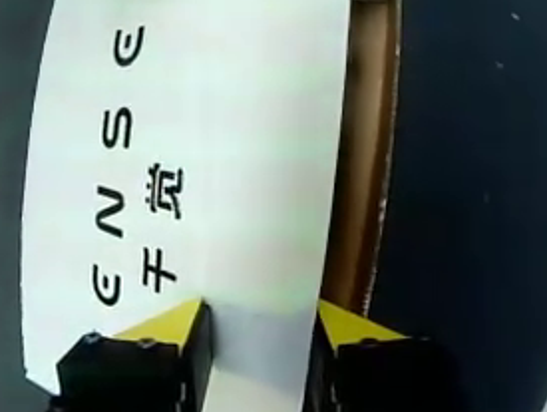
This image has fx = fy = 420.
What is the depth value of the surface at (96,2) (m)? about 0.127 meters
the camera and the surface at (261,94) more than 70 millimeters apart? yes
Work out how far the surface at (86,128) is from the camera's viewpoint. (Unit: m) about 0.129 meters
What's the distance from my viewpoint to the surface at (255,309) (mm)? about 104 millimeters
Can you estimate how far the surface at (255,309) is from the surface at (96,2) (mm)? about 115 millimeters
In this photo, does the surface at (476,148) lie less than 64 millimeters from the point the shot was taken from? no
